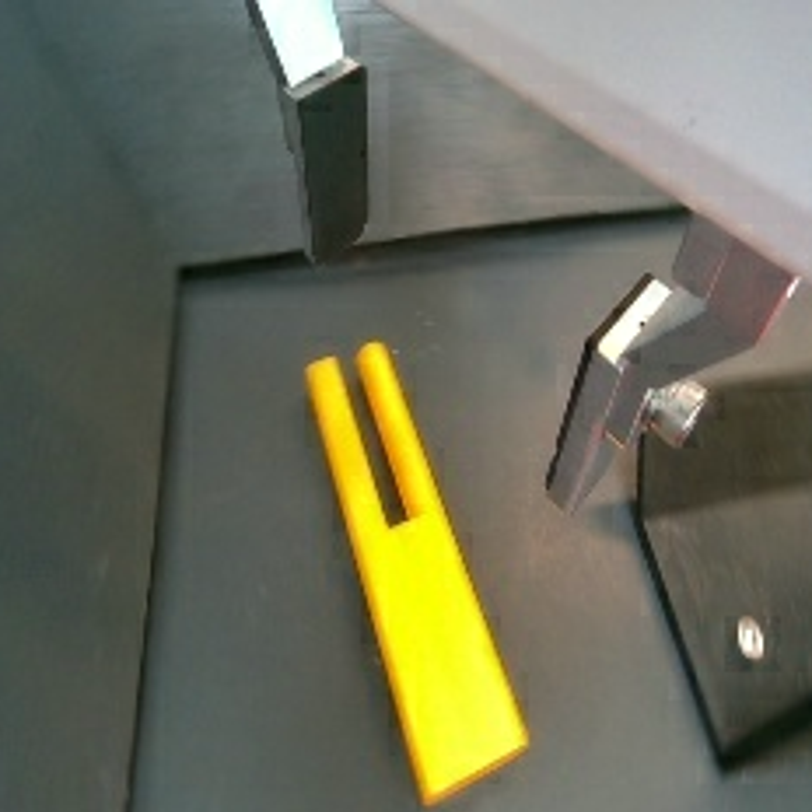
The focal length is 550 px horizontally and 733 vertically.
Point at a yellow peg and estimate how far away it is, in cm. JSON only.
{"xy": [456, 705], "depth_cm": 19.1}
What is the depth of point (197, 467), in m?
0.25
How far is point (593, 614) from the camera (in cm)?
22.2
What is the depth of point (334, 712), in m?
0.20
